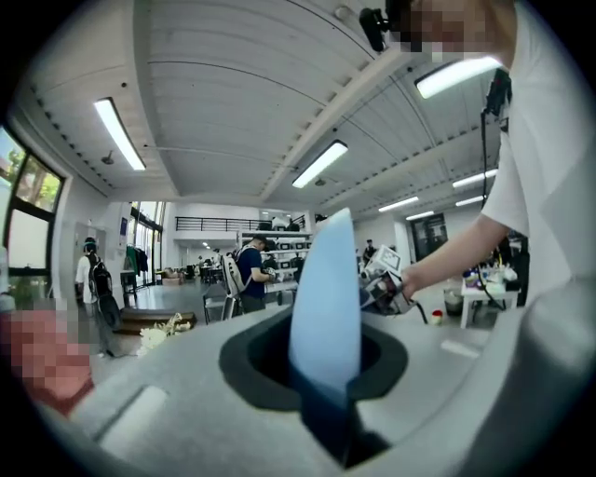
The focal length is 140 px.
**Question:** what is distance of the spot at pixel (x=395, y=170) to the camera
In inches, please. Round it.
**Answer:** It's 105 inches away.

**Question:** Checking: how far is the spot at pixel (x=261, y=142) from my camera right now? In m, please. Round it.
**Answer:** Maybe 1.80 meters.

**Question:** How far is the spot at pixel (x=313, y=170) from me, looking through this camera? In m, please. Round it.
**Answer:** The camera is 2.09 meters from the spot at pixel (x=313, y=170).

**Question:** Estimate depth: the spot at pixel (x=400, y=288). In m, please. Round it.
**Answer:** 0.27 meters or so.

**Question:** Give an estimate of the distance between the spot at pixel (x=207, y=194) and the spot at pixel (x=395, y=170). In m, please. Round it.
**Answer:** Around 4.30 meters.

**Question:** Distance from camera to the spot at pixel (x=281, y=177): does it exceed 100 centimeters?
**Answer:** yes

